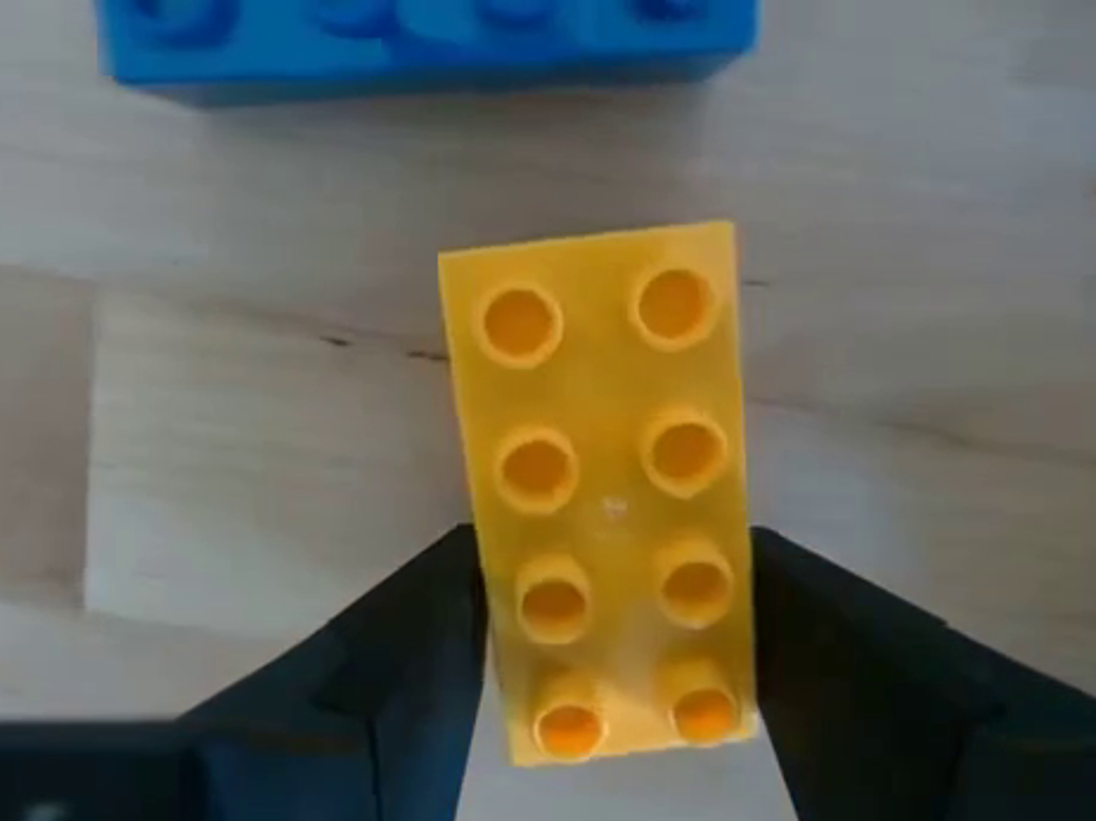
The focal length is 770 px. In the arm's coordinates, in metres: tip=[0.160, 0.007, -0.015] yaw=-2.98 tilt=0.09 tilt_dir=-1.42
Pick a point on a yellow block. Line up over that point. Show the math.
Yellow block: at (609, 474)
Spot straight below the gripper: (623, 549)
Offset right in the image ≈ -0.004 m
Offset up in the image ≈ 0.019 m
Image right, in the arm's axes = (cos(yaw), sin(yaw)) = (cos(-2.98), sin(-2.98)) = (-0.987, -0.161)
Image up, in the arm's axes = (-sin(yaw), cos(yaw)) = (0.161, -0.987)
Move = offset right × image right + offset up × image up = -0.004 × (-0.987, -0.161) + 0.019 × (0.161, -0.987) = (0.007, -0.018) m
New position = tip + move = (0.160, 0.007) + (0.007, -0.018) = (0.167, -0.011) m
Distance to move = √(0.007² + (-0.018)²) = 0.019 m
Already lined up (within 0.02 m)? 0.019 < 0.02, so yes
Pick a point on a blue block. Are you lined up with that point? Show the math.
Blue block: at (427, 36)
Spot straight below the gripper: (623, 549)
Offset right in the image ≈ -0.022 m
Offset up in the image ≈ 0.063 m
Image right, in the arm's axes = (cos(yaw), sin(yaw)) = (cos(-2.98), sin(-2.98)) = (-0.987, -0.161)
Image up, in the arm's axes = (-sin(yaw), cos(yaw)) = (0.161, -0.987)
Move = offset right × image right + offset up × image up = -0.022 × (-0.987, -0.161) + 0.063 × (0.161, -0.987) = (0.032, -0.059) m
New position = tip + move = (0.160, 0.007) + (0.032, -0.059) = (0.192, -0.052) m
Distance to move = √(0.032² + (-0.059)²) = 0.067 m
Lined up (within 0.02 m)? 0.067 ≥ 0.02, so no
